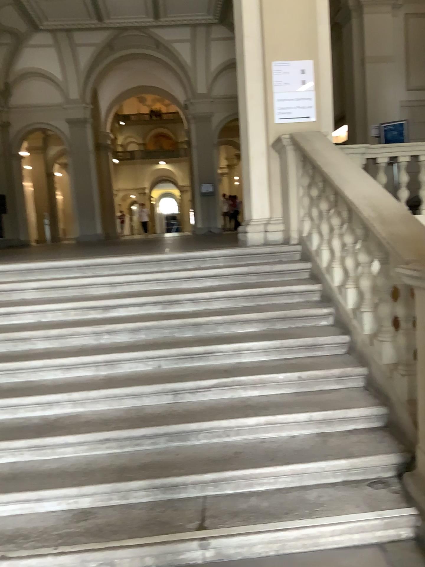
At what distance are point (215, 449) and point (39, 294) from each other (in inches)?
85.7

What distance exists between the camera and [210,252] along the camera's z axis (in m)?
4.49

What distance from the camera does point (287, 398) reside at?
2930 millimetres

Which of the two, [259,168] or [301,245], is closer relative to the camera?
[301,245]

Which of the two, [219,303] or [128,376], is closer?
[128,376]

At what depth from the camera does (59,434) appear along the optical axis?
9.12 feet

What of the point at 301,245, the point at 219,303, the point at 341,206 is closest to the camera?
the point at 341,206

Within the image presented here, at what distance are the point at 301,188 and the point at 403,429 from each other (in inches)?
96.9

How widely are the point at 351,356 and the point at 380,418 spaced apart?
573 mm

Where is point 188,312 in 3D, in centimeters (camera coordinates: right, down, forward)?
(-19, 28, 374)

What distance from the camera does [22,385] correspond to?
314 cm

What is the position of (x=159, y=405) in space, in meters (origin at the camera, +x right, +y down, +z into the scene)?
(-0.32, 0.80, 2.94)

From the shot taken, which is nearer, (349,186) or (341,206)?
(349,186)

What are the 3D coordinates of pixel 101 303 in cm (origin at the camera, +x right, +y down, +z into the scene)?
(-90, 21, 388)

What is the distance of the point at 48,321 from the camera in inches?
143

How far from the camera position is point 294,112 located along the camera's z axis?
4.95 metres

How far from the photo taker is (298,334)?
3510mm

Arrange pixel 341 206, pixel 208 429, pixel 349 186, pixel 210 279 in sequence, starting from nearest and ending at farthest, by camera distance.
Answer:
pixel 208 429, pixel 349 186, pixel 341 206, pixel 210 279

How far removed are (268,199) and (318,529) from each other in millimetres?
3340

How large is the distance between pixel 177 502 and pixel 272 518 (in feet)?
1.59

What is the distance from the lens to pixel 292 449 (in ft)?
8.52

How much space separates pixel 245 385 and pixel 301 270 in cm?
151

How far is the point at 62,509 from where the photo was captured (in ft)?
7.83
